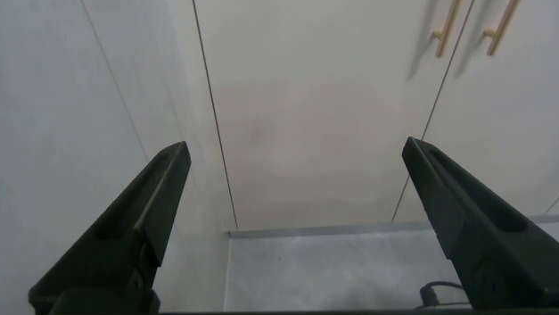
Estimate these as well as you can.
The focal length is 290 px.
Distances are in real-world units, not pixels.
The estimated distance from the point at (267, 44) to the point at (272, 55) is 0.018 meters.
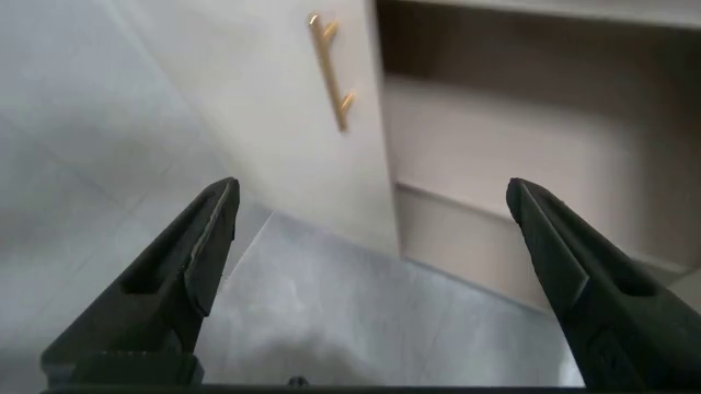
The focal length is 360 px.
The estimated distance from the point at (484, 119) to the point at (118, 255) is 0.696 meters.
